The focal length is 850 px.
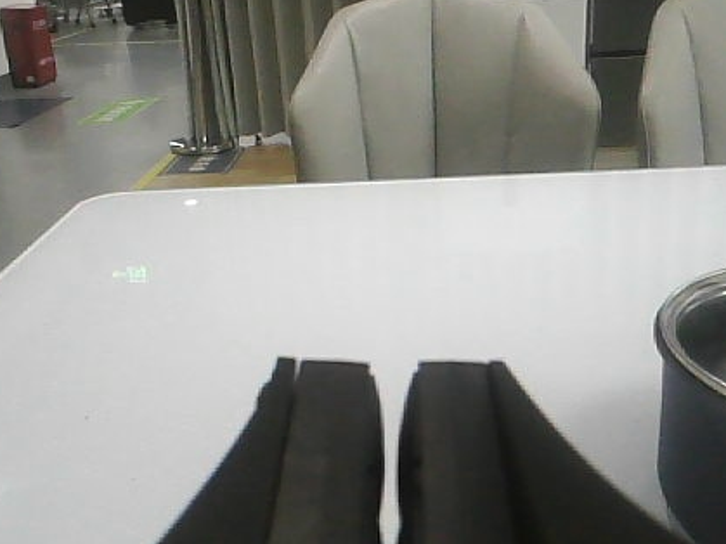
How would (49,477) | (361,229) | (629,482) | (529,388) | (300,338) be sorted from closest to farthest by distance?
(629,482), (49,477), (529,388), (300,338), (361,229)

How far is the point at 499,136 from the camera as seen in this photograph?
138.9 centimetres

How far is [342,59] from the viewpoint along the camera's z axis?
53.39 inches

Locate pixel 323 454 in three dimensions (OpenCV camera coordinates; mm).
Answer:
(-4, 19, 92)

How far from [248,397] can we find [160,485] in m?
0.090

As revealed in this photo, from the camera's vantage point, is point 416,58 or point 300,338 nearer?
point 300,338

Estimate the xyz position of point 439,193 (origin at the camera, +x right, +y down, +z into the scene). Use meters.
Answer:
(0.080, -0.083, 0.890)

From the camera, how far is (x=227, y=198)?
2.971ft

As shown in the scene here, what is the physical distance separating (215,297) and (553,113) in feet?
2.683

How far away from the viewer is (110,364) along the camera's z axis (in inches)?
22.63

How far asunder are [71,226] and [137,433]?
407 mm

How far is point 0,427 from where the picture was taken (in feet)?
1.669

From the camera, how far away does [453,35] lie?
1.407 meters

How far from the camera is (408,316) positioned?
62.0 centimetres

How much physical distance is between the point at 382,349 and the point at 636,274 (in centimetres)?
23.0

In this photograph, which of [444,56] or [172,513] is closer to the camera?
[172,513]

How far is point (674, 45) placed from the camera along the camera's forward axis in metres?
1.308

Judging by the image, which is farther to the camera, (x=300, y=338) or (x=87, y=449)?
(x=300, y=338)

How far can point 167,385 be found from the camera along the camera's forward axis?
0.548 metres

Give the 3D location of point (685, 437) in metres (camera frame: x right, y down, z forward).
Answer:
(0.142, 0.073, 0.377)

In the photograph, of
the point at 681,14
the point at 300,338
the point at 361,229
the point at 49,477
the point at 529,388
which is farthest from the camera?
the point at 681,14

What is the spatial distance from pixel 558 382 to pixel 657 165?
0.869 metres

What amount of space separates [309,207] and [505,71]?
633 millimetres
